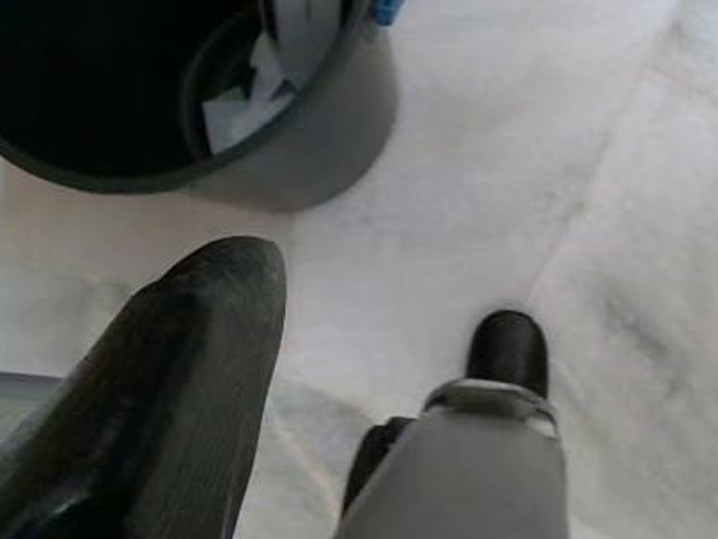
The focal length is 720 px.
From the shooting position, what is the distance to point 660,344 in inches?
24.45

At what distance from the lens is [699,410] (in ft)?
2.01

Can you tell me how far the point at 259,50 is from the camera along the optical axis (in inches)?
26.96

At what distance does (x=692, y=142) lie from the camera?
0.62m

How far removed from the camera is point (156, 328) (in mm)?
71

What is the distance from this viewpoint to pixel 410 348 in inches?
26.20

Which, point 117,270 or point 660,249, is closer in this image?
point 660,249

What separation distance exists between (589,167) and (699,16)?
0.17m

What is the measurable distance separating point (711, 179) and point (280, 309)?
0.62 m

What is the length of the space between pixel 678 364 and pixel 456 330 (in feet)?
0.65

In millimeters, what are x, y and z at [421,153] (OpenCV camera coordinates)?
(58, -110, 671)

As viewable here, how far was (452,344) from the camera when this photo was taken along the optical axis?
0.66 meters

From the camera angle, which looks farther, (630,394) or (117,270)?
(117,270)

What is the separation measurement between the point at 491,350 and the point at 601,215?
0.519ft

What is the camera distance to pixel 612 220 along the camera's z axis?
0.63m

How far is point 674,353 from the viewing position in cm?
61.8

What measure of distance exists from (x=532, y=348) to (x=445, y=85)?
0.26m

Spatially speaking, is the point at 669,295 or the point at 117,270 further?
the point at 117,270

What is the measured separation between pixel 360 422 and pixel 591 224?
0.28 metres

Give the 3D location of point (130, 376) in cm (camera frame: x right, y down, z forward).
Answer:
(-2.0, 0.9, 6.6)

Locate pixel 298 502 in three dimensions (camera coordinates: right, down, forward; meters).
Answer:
(-0.054, 0.212, 0.682)
